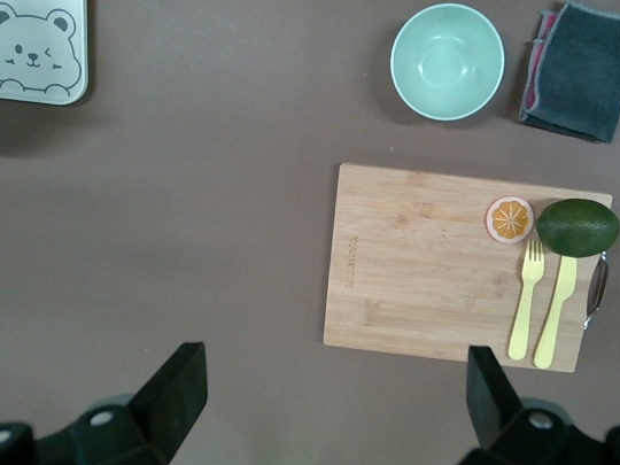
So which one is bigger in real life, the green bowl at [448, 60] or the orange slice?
the green bowl

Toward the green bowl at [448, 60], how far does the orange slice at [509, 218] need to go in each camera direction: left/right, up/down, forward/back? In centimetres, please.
7.8 centimetres to the left, 18.2 centimetres up, 2.7 centimetres back

